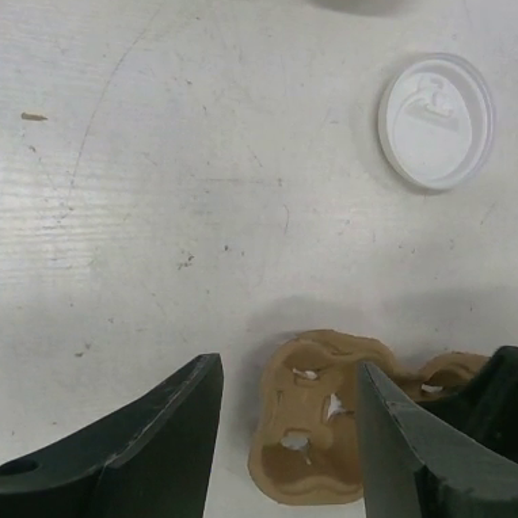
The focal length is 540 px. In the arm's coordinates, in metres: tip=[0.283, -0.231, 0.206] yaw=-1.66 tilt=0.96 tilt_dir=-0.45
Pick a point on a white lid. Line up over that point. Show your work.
White lid: pixel (437, 106)
Where the gripper would land: (155, 331)
Gap right in the image ≈ 0.195 m
Gap up in the image ≈ 0.162 m
Image right, in the arm's axes = (cos(yaw), sin(yaw)) = (cos(-1.66), sin(-1.66)) = (-0.089, -0.996)
Image up, in the arm's axes = (-sin(yaw), cos(yaw)) = (0.996, -0.089)
Move = gap right · image right + gap up · image up = 0.195 · (-0.089, -0.996) + 0.162 · (0.996, -0.089) = (0.144, -0.209) m
New position = tip + move = (0.283, -0.231) + (0.144, -0.209) = (0.427, -0.440) m
Length of the move = √(0.144² + (-0.209)²) = 0.254 m
Lined up to begin with (within 0.02 m)? 0.254 ≥ 0.02, so no
